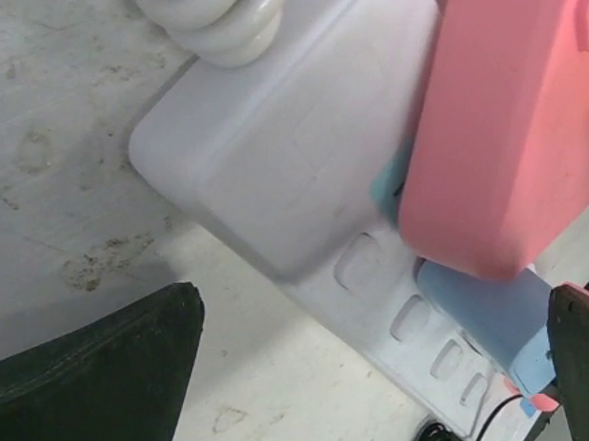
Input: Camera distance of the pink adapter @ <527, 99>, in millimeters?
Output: 126 millimeters.
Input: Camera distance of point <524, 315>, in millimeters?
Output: 155 millimeters.
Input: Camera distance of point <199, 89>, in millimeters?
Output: 130 millimeters.
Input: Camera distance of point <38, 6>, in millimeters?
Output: 120 millimeters.
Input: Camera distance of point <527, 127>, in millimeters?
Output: 128 millimeters.
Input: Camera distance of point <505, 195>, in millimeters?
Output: 134 millimeters.
